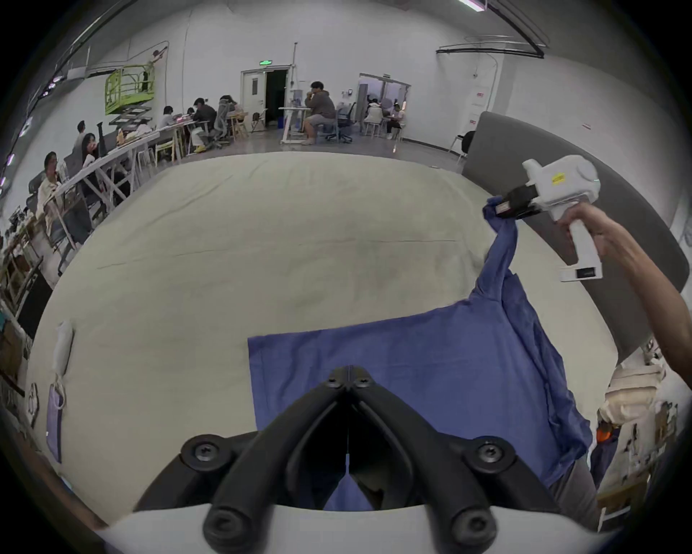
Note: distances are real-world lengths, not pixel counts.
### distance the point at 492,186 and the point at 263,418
They're about 1418 mm apart.

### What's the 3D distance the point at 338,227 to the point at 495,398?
Close to 449 mm.

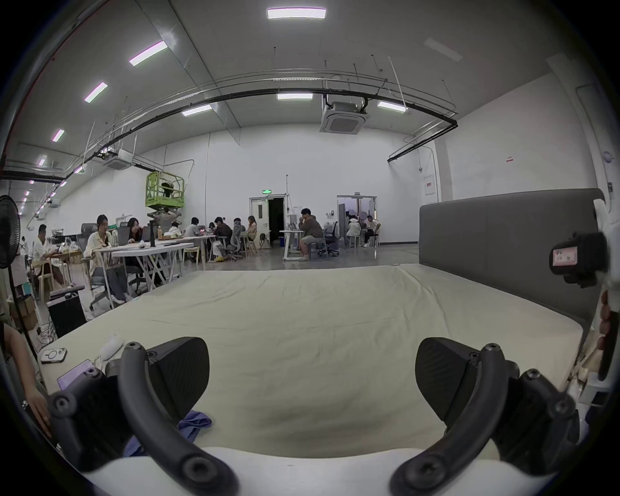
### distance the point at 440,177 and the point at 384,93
They're about 4087 mm apart.

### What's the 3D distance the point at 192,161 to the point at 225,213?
Close to 3010 mm.

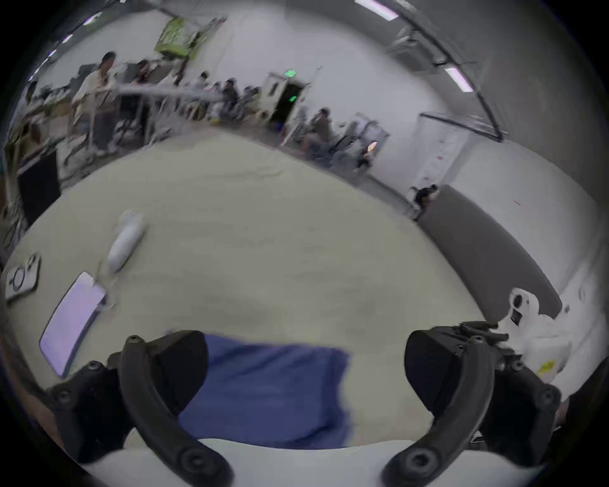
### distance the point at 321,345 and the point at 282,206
They're about 434 mm apart.

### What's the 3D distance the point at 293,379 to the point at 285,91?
Close to 7294 mm.

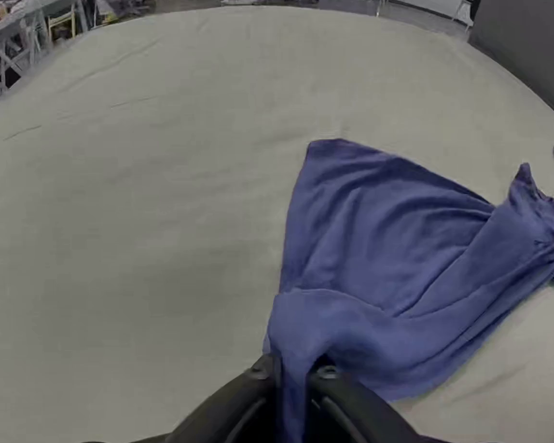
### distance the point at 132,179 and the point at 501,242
They're about 434 mm apart.

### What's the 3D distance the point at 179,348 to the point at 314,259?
Close to 137 mm.

